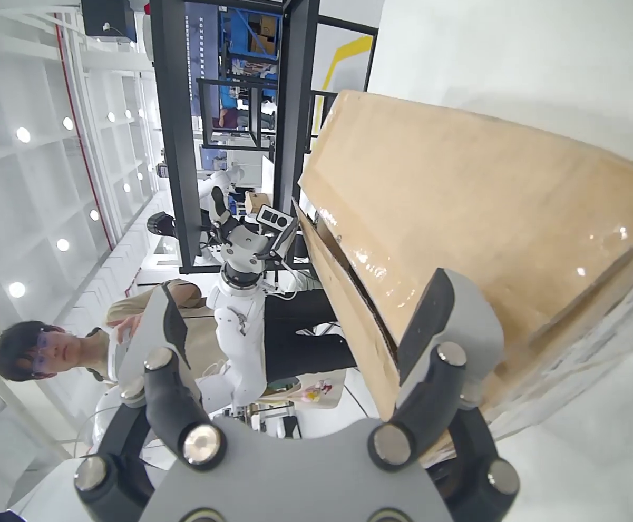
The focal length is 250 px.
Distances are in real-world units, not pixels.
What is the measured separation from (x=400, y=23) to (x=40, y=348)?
4.251 ft

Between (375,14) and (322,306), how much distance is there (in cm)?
164.1

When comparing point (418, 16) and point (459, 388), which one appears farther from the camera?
point (418, 16)

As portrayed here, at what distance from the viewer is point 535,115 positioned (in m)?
0.24

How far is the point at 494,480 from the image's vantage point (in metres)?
0.06

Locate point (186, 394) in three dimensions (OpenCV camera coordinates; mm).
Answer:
(-36, 37, 69)

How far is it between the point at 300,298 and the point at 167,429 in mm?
825

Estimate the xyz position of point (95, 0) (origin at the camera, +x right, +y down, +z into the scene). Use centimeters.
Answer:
(-246.3, -291.5, 237.5)

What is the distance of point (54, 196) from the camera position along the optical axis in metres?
3.43

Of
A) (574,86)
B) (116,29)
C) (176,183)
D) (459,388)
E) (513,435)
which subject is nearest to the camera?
(459,388)

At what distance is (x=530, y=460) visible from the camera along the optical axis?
255 millimetres

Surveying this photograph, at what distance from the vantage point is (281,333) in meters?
0.83

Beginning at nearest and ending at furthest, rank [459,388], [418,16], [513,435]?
1. [459,388]
2. [513,435]
3. [418,16]

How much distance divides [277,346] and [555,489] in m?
0.69

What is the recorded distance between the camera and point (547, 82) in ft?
0.73

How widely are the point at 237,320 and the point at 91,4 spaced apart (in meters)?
4.27

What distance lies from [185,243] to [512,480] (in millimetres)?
824

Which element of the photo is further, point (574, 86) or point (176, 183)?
point (176, 183)

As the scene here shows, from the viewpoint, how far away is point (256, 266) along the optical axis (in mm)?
393

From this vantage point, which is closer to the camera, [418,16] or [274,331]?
[418,16]

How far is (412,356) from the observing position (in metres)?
0.09

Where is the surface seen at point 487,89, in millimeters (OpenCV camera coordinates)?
(198, -198, 283)

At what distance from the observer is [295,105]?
68.4cm
